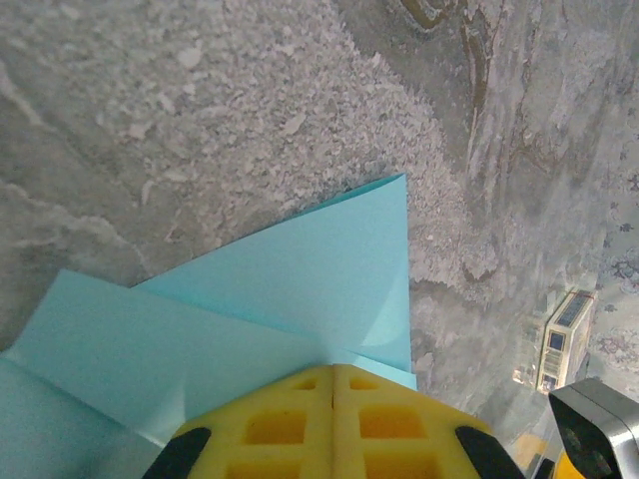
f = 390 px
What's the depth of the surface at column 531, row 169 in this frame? Around 19.3 cm.
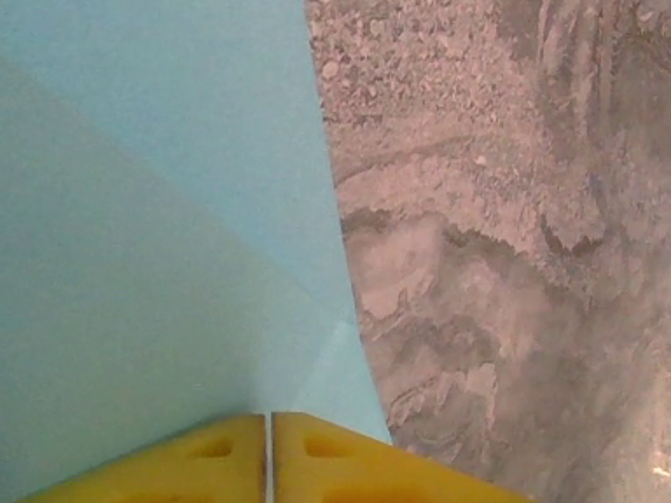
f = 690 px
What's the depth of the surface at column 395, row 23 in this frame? Around 11.0 cm.
